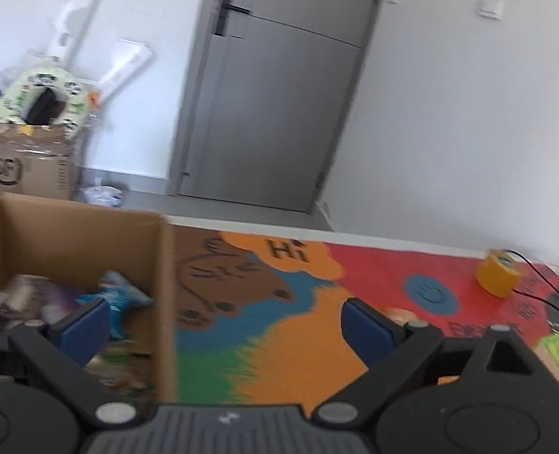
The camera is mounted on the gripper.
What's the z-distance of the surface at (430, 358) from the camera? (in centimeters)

8.6 centimeters or so.

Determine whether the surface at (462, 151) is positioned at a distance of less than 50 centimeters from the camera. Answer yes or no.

no

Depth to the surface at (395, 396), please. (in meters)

0.071 meters or so.

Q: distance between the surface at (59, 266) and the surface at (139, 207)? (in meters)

Approximately 1.553 meters.

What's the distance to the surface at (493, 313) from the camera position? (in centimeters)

Close to 50.7 centimeters.

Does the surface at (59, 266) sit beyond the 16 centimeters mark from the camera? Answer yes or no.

yes

